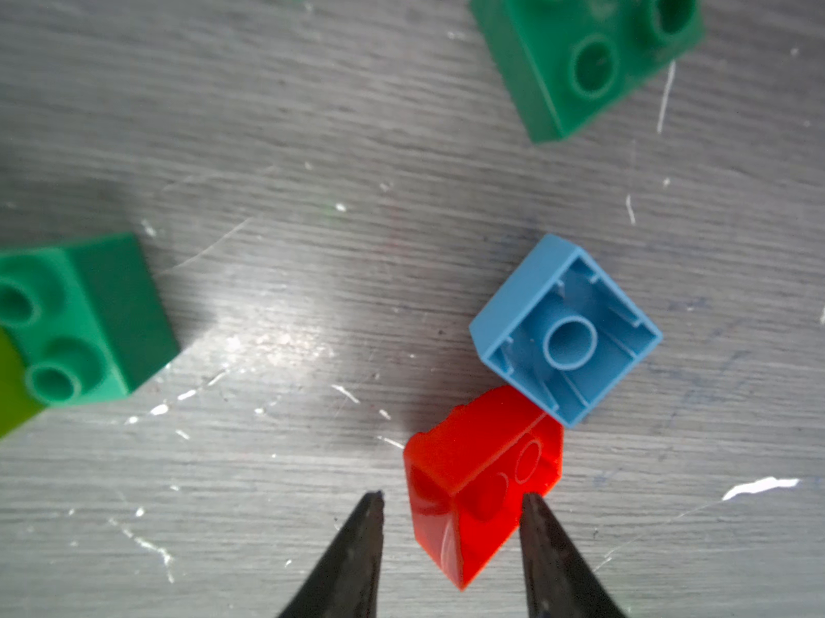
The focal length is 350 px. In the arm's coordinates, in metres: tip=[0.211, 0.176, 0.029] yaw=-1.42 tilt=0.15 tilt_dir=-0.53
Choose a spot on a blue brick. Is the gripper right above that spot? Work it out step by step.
Blue brick: pixel (560, 331)
Where the gripper would land: (461, 509)
Error right in the image ≈ 0.024 m
Error up in the image ≈ 0.047 m
Image right, in the arm's axes = (cos(yaw), sin(yaw)) = (cos(-1.42), sin(-1.42)) = (0.150, -0.989)
Image up, in the arm's axes = (-sin(yaw), cos(yaw)) = (0.989, 0.150)
Move = error right × image right + error up × image up = 0.024 × (0.150, -0.989) + 0.047 × (0.989, 0.150) = (0.050, -0.017) m
Target = tip + move = (0.211, 0.176) + (0.050, -0.017) = (0.261, 0.159) m
Length of the move = √(0.050² + (-0.017)²) = 0.053 m
Lined up (within 0.02 m)? 0.053 ≥ 0.02, so no
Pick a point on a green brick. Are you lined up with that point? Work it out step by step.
Green brick: pixel (72, 299)
Where the gripper would land: (461, 509)
Error right in the image ≈ -0.079 m
Error up in the image ≈ 0.059 m
Image right, in the arm's axes = (cos(yaw), sin(yaw)) = (cos(-1.42), sin(-1.42)) = (0.150, -0.989)
Image up, in the arm's axes = (-sin(yaw), cos(yaw)) = (0.989, 0.150)
Move = error right × image right + error up × image up = -0.079 × (0.150, -0.989) + 0.059 × (0.989, 0.150) = (0.047, 0.087) m
Target = tip + move = (0.211, 0.176) + (0.047, 0.087) = (0.258, 0.263) m
Length of the move = √(0.047² + 0.087²) = 0.099 m
Lined up (within 0.02 m)? 0.099 ≥ 0.02, so no
